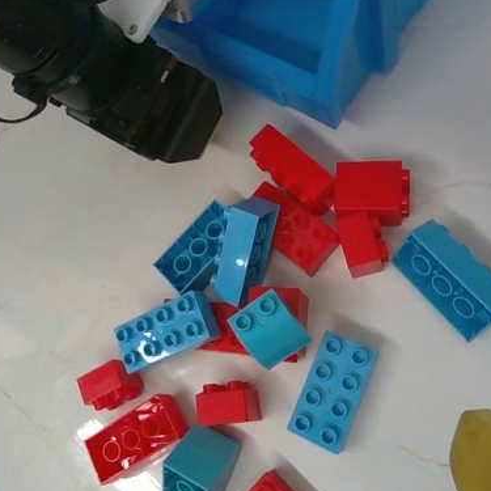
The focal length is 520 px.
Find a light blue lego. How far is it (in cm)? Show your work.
Location: (464, 291)
Opposite edges: (431, 302), (474, 258)
Apparent span = √((474 - 431)² + (302 - 258)²) = 62 px
Real span ≈ 3.4 cm
Depth = focal length · real span / apparent span = 520 · 3.4 / 62 = 28.5 cm
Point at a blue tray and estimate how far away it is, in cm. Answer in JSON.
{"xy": [304, 49], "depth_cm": 38.7}
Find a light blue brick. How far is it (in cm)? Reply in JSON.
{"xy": [199, 465], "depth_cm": 30.3}
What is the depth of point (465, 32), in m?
0.346
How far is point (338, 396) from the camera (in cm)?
29.6
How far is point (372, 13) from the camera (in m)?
0.305
